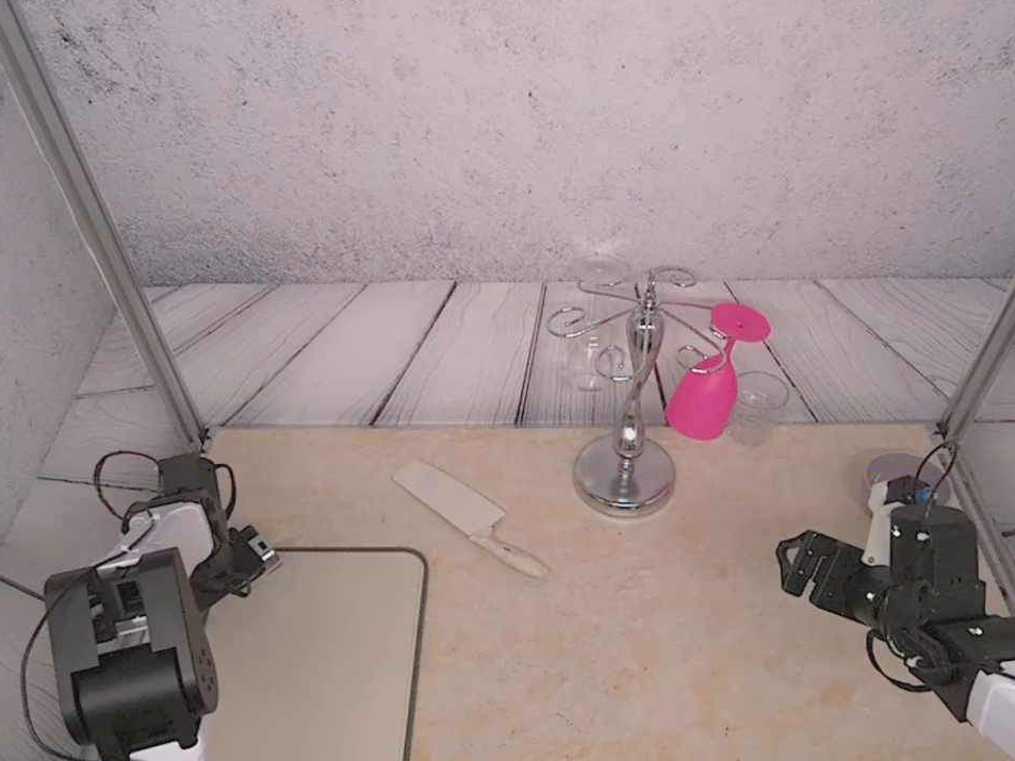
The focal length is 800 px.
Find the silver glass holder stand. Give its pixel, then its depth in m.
(626, 476), 1.165 m
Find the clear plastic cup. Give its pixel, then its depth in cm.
(760, 395), 122.1 cm
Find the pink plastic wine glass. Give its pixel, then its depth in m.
(701, 404), 1.051 m
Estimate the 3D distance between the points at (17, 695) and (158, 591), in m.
0.11
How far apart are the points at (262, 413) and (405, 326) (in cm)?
29.9
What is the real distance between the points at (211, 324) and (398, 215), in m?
0.33
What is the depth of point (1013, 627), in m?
0.61
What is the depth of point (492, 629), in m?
1.01
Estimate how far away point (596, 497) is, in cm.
114.2
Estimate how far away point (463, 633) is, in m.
1.01
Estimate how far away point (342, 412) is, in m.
1.26
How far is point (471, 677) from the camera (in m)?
0.97
